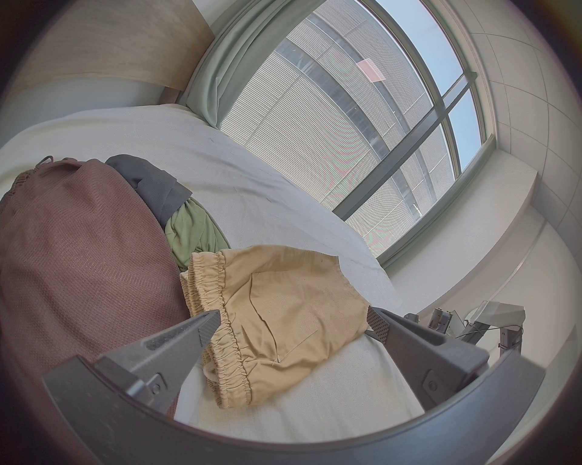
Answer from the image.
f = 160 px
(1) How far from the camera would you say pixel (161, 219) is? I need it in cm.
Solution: 16.9 centimetres.
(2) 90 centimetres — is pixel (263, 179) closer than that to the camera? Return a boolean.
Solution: True
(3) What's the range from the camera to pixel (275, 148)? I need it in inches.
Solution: 43.0 inches.
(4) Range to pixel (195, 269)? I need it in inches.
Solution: 5.1 inches.
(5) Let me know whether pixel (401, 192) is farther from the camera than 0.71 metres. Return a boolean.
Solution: True
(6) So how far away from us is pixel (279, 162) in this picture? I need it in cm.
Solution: 117.0 centimetres.
